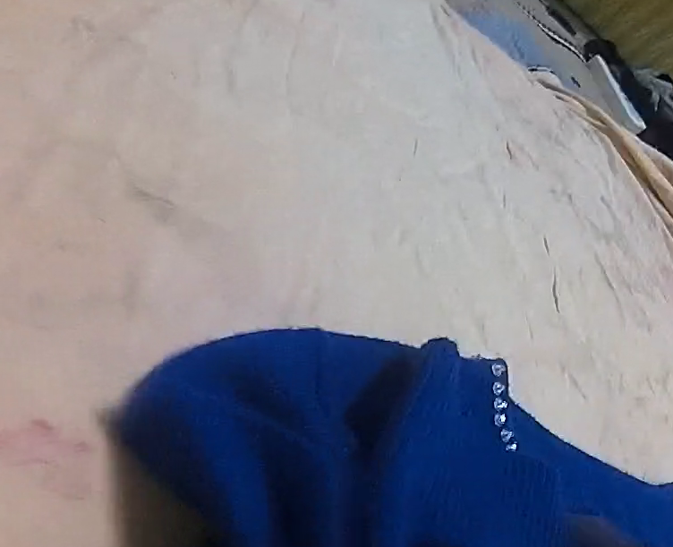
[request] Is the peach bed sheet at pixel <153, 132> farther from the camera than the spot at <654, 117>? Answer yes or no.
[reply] No.
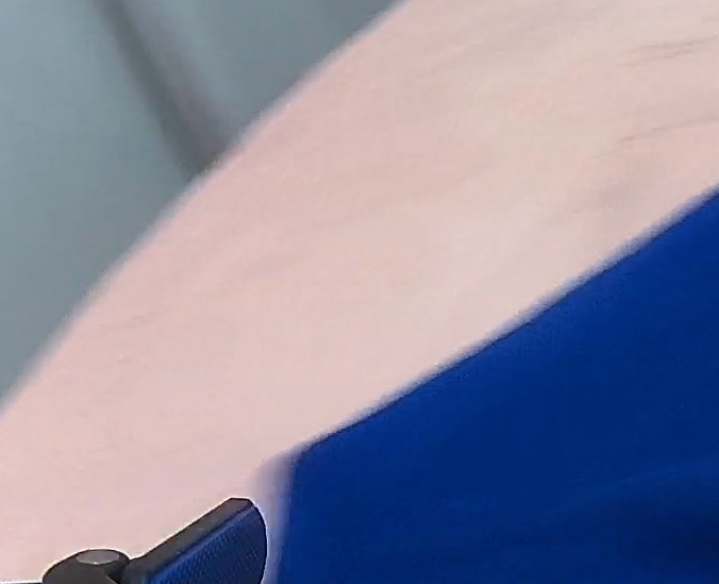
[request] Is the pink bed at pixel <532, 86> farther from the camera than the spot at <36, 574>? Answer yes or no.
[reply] Yes.
